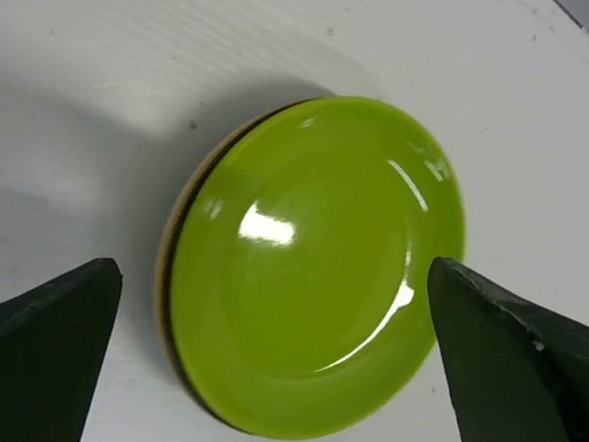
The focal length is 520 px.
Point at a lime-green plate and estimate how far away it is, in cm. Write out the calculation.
Pixel: (311, 232)
Opposite edges: (264, 435), (357, 98)
Size in the image = √((357 − 264)² + (435 − 98)²) = 350 px
Actual size ≈ 14.5 cm
Depth = focal length × actual size / size in the image = 520 × 14.5 / 350 = 21.5 cm
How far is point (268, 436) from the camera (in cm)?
21.8
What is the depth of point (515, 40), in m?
0.299
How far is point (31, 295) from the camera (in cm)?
11.1
